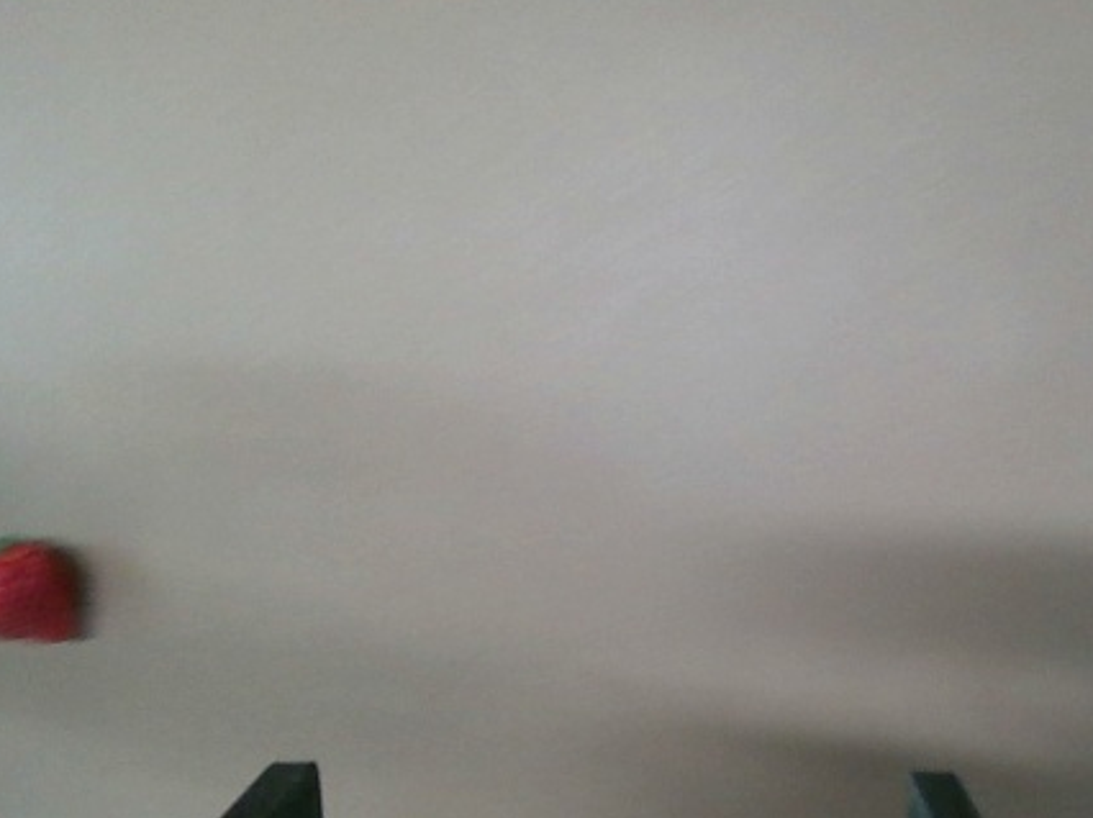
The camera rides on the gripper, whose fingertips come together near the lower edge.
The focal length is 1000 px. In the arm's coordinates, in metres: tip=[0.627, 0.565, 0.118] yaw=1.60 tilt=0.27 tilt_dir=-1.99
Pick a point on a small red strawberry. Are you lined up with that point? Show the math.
Small red strawberry: pixel (19, 591)
Going straight down, the gripper lands at: (751, 635)
Gap right in the image ≈ -0.238 m
Gap up in the image ≈ 0.009 m
Image right, in the arm's axes = (cos(yaw), sin(yaw)) = (cos(1.60), sin(1.60)) = (-0.029, 1.000)
Image up, in the arm's axes = (-sin(yaw), cos(yaw)) = (-1.000, -0.029)
Move = gap right · image right + gap up · image up = -0.238 · (-0.029, 1.000) + 0.009 · (-1.000, -0.029) = (-0.002, -0.238) m
New position = tip + move = (0.627, 0.565) + (-0.002, -0.238) = (0.625, 0.327) m
Length of the move = √((-0.002)² + (-0.238)²) = 0.238 m
Lined up (within 0.02 m)? 0.238 ≥ 0.02, so no
